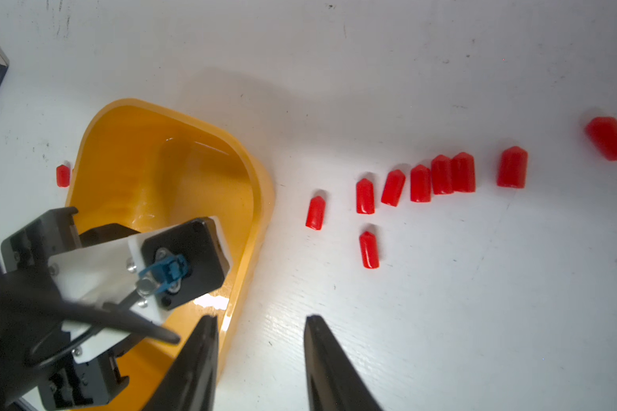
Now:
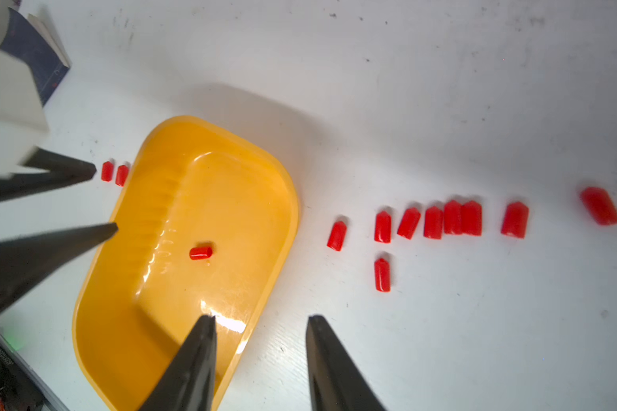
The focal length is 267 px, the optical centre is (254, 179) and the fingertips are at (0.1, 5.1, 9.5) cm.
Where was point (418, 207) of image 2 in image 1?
[402, 169]
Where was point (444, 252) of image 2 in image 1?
[435, 215]
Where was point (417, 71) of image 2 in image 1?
[387, 12]
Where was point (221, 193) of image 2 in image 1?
[186, 183]
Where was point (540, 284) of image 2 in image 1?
[545, 236]
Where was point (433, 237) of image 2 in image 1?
[421, 200]
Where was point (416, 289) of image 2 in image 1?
[409, 260]
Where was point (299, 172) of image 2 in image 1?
[269, 148]
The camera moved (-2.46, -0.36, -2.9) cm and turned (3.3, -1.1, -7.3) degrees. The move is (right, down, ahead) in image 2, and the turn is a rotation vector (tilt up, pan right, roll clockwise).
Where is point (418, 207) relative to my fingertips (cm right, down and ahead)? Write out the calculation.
Match in image 1: (402, 169)
Lens distortion: small
With the camera's turn undone = (402, 169) rotated by (-3.3, 1.1, 7.3) degrees = (408, 204)
Parallax in x = 408 - 418 = -10 px
Pixels from centre = 408 - 254 = 154 px
Depth = (focal length * move right - pixels from centre * move ahead) / parallax = (267 * (-2.46) - 154 * (-2.9)) / (-10) = (-656.82 - (-446.6)) / (-10) = -210.22 / (-10) = 21.0 cm
Right of the camera = (x - centre x) * depth / focal length = (418 - 254) * 21.0 / 267 = 12.9 cm
Down from the camera = (y - centre y) * depth / focal length = (207 - 179) * 21.0 / 267 = 2.2 cm
From the fingertips = (right, down, depth) - fingertips = (12.9, 2.2, 21.0) - (0.1, 5.1, 9.5) = (12.8, -2.9, 11.5) cm
Between the fingers? no
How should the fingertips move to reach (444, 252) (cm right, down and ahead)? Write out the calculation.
Match in image 1: (435, 215)
Lens distortion: small
With the camera's turn undone = (435, 215) rotated by (-3.3, 1.1, 7.3) degrees = (438, 255)
Parallax in x = 438 - 444 = -6 px, too small to triangulate
Depth ≈ 20.6 cm
Right of the camera ≈ 14.7 cm
Down from the camera ≈ 5.3 cm
From the fingertips = (right, down, depth) - fingertips = (14.7, 5.3, 20.6) - (0.1, 5.1, 9.5) = (14.6, 0.2, 11.1) cm
Between the fingers? no
